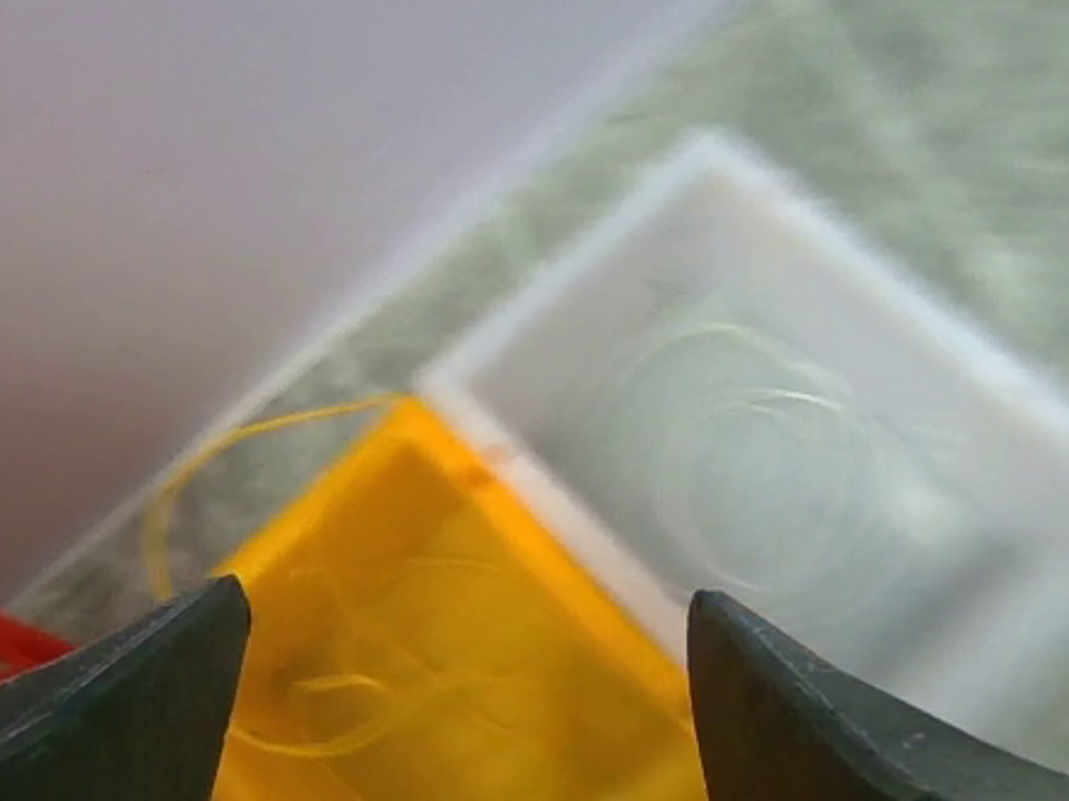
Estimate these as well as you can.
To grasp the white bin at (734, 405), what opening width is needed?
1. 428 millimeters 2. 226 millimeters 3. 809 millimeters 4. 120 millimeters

4

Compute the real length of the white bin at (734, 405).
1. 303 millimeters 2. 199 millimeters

2

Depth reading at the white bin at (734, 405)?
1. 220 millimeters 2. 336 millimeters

2

